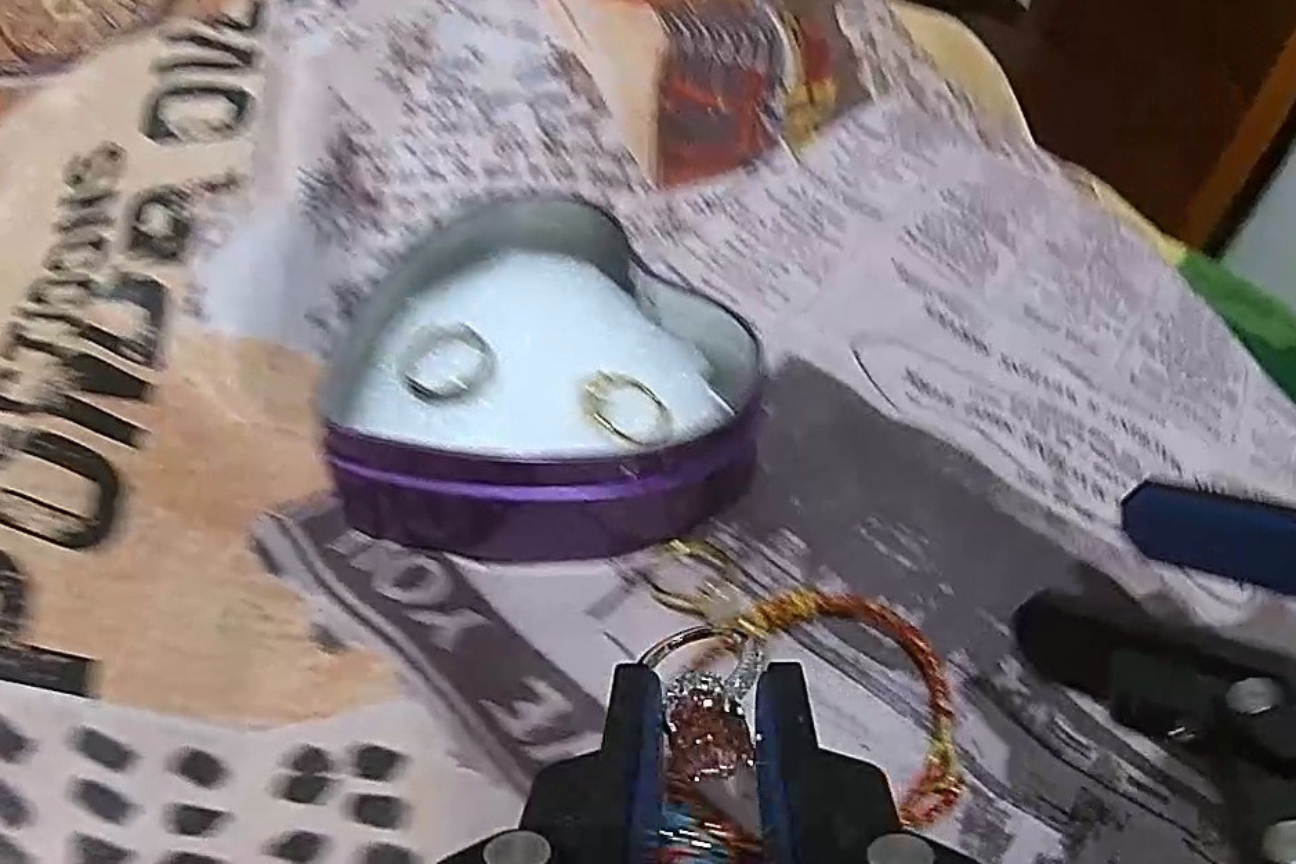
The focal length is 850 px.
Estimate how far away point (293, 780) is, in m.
0.131
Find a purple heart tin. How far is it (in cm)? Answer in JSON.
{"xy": [492, 506], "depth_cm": 17.4}
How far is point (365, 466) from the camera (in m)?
0.168
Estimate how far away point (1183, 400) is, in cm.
24.3
